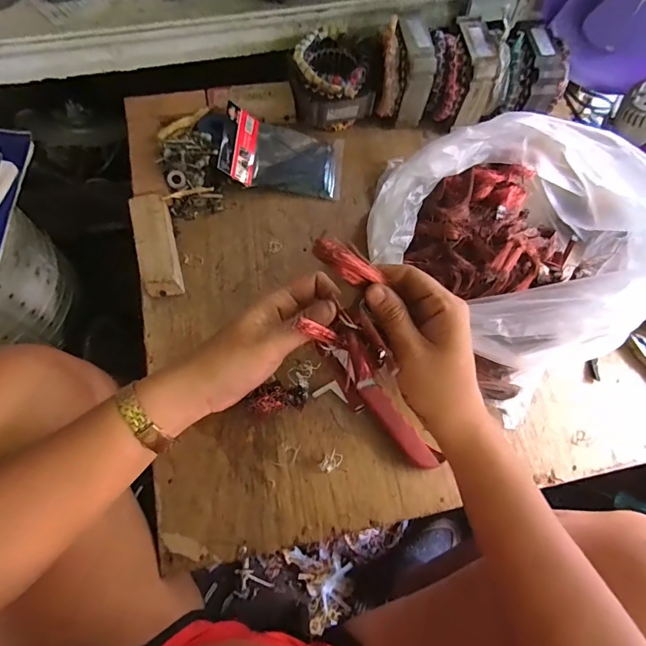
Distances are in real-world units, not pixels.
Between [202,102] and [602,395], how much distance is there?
629 millimetres

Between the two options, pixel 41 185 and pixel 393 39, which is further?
pixel 41 185

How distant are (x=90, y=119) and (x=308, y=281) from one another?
0.605 m

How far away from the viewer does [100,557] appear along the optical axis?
0.336m

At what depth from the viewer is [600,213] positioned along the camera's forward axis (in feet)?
1.333

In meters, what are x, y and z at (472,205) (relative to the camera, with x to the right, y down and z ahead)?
(0.169, -0.133, 0.463)

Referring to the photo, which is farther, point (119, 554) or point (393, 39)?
point (393, 39)

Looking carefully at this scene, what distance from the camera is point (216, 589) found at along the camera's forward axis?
66.9cm

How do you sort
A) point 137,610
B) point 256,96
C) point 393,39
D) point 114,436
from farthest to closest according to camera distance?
point 256,96 > point 393,39 > point 137,610 > point 114,436

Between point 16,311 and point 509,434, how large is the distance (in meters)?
0.700

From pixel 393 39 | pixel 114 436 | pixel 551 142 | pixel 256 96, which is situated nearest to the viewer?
pixel 114 436

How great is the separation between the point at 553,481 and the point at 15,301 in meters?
0.750

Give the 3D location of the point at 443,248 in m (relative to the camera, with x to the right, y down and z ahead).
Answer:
(0.129, -0.079, 0.437)

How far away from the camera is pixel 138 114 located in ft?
1.763

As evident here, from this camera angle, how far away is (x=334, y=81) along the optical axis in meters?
0.525

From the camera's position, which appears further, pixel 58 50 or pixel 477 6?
pixel 477 6

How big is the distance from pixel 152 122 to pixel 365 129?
292 millimetres

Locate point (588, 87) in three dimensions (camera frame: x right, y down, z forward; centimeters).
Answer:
(43.9, -38.9, 67.8)

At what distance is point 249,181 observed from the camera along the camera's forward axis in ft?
1.792

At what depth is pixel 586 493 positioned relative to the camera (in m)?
0.605

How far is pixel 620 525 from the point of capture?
0.318 meters

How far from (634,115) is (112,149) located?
80.2cm

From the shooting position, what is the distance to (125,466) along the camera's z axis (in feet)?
0.888
